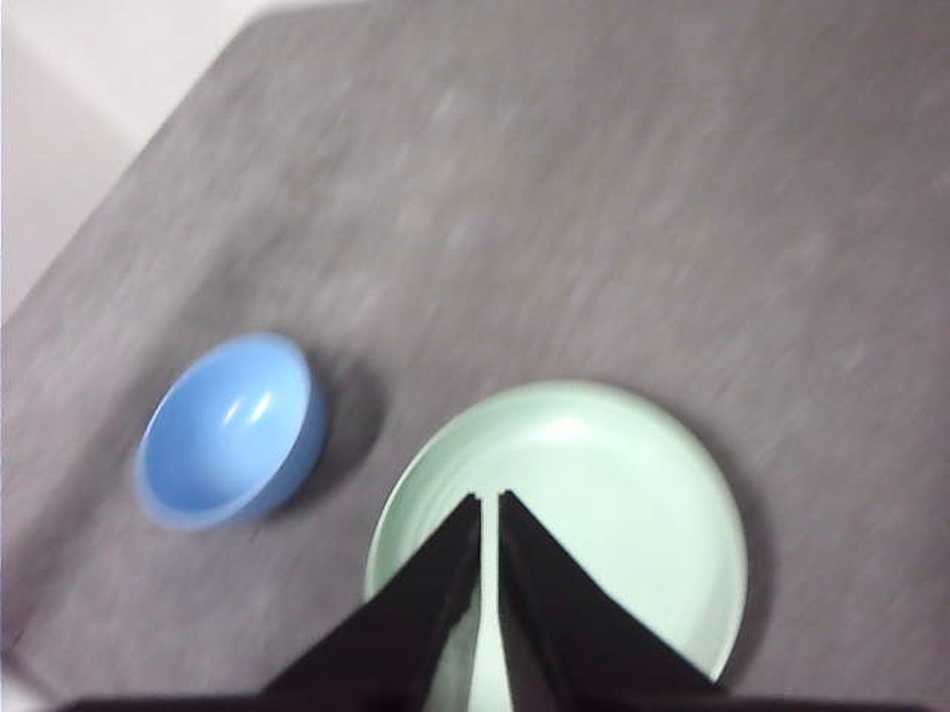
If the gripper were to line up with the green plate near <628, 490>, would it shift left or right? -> Right.
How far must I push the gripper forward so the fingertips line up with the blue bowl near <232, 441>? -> 33.4 cm.
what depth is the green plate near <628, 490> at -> 36.5 cm.
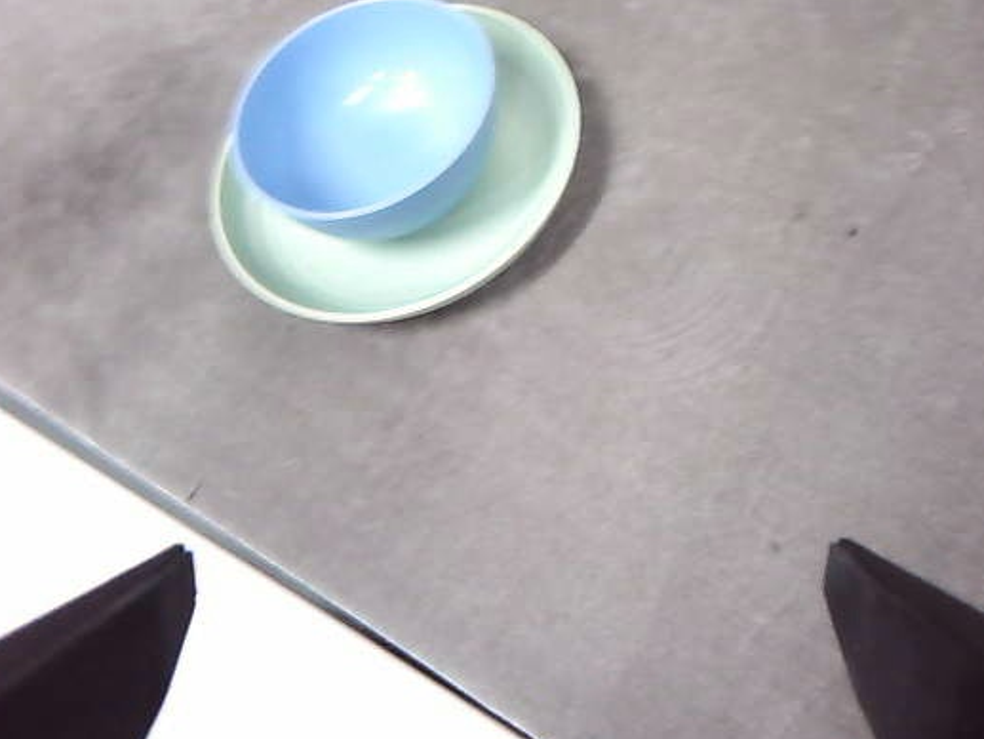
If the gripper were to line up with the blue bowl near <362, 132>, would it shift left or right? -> Left.
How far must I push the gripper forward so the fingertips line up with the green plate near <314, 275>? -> 33.2 cm.
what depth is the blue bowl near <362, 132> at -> 46.8 cm.
